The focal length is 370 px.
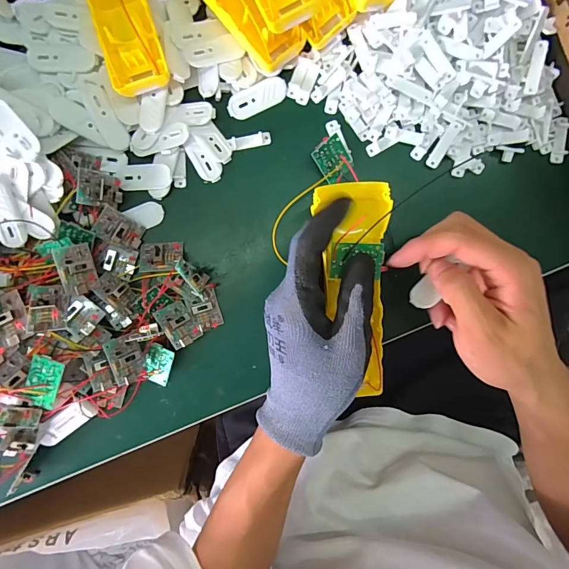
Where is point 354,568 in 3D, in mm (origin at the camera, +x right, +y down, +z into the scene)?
(59, 239, 315)

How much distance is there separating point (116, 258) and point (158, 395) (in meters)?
0.123

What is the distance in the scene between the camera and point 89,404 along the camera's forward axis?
1.025 feet

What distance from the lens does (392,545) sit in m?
0.308

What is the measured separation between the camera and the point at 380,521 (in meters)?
0.350

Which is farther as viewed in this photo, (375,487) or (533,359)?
(375,487)

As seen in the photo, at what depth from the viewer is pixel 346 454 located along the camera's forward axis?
15.34 inches

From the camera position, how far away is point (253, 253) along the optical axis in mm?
318

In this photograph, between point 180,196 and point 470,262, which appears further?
point 180,196

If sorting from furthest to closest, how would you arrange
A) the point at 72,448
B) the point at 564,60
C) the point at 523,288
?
1. the point at 72,448
2. the point at 564,60
3. the point at 523,288

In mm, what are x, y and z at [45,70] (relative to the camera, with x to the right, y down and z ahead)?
(-179, -160, 280)

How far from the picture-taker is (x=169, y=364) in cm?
31.2

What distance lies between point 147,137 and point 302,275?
0.175m

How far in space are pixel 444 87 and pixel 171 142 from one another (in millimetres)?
216

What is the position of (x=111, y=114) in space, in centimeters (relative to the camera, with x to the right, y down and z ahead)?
(-13.4, -13.1, 29.0)

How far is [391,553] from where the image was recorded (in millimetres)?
304

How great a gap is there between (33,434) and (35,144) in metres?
0.227

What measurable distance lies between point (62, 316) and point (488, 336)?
28.3 centimetres

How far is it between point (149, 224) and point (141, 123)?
0.258ft

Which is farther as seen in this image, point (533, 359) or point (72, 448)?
point (72, 448)

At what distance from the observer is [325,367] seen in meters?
0.236

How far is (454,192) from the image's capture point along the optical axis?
1.035ft

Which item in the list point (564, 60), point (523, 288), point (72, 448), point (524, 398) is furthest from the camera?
point (72, 448)
